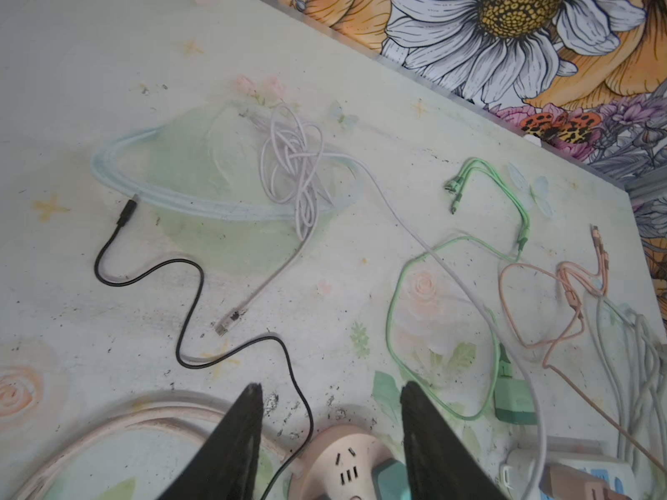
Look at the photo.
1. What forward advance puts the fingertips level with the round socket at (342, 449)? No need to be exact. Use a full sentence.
Depth-wise, along the approach, the round socket at (342, 449) lies in front of the fingers by 8 cm.
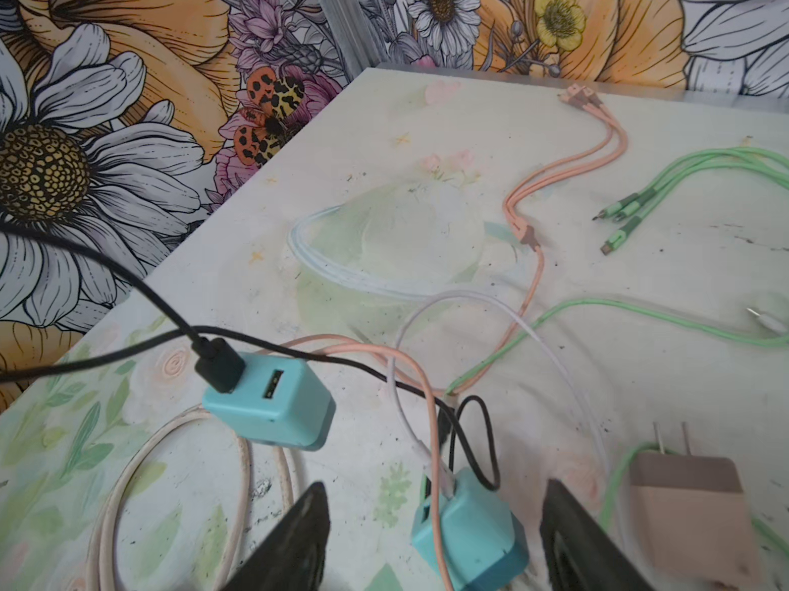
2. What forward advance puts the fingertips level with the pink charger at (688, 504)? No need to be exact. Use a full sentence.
Depth-wise, along the approach, the pink charger at (688, 504) lies in front of the fingers by 4 cm.
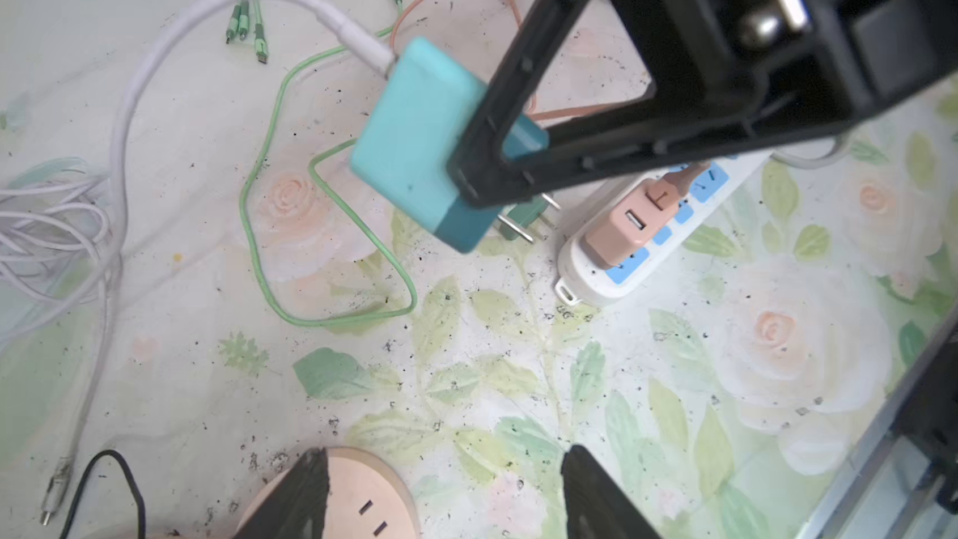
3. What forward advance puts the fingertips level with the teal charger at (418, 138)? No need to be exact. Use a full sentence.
Depth-wise, along the approach, the teal charger at (418, 138) lies in front of the fingers by 4 cm.
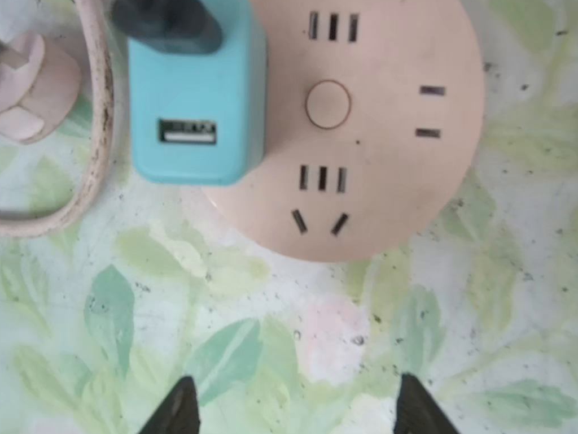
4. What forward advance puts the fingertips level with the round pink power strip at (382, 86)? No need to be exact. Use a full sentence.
Depth-wise, along the approach, the round pink power strip at (382, 86) lies in front of the fingers by 6 cm.
